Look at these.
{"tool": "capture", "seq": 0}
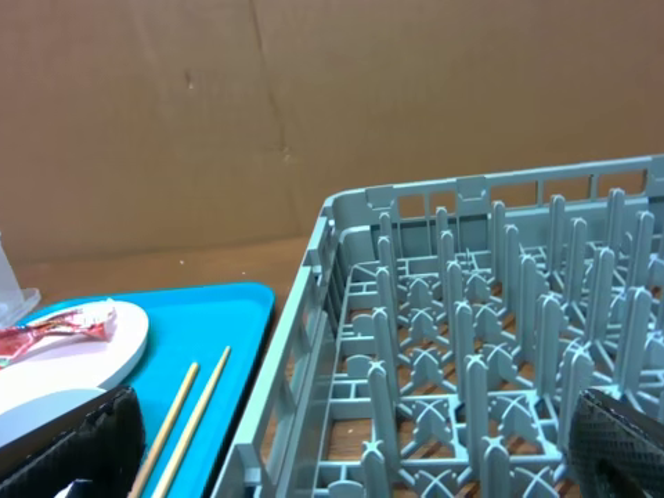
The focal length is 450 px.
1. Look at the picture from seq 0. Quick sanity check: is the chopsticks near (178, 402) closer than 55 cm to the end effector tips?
Yep
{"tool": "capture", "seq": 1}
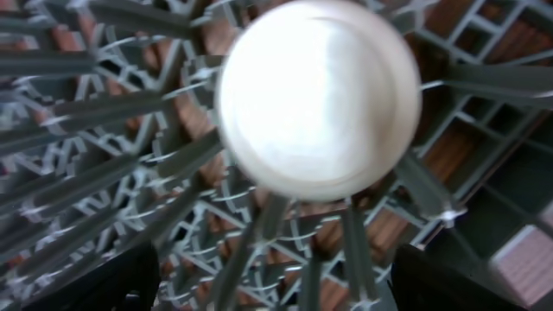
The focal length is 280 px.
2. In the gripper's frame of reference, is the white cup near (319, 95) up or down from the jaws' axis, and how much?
Should be 5.5 cm up.
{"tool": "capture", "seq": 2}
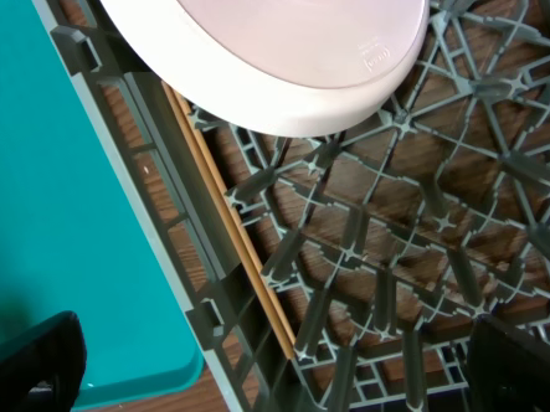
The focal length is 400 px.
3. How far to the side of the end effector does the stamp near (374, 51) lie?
For the stamp near (374, 51): 4.6 cm to the right.
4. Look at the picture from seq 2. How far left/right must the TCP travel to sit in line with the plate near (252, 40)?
Maybe 0.9 cm to the left.
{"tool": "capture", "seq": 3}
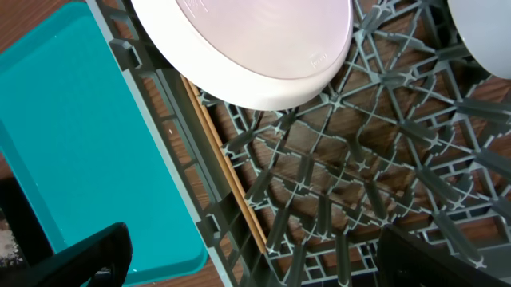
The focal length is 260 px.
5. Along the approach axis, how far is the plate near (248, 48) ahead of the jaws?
Looks like 10.3 cm.
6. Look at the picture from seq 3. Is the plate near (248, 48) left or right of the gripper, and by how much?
That's 0.4 cm to the left.
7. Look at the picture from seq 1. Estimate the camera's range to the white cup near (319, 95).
7.2 cm, roughly.
